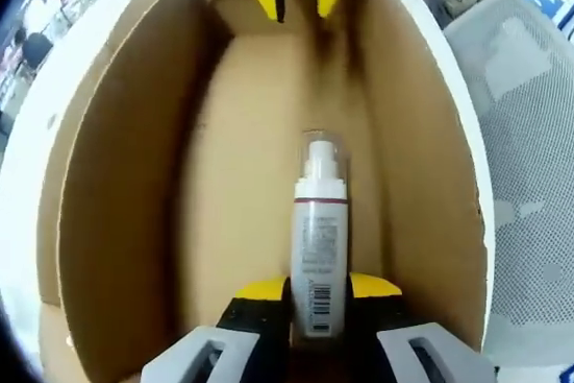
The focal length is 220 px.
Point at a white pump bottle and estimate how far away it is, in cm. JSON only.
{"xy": [319, 243], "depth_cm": 10.1}
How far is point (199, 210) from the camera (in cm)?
12.6
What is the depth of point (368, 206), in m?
0.139
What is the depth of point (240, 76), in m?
0.162
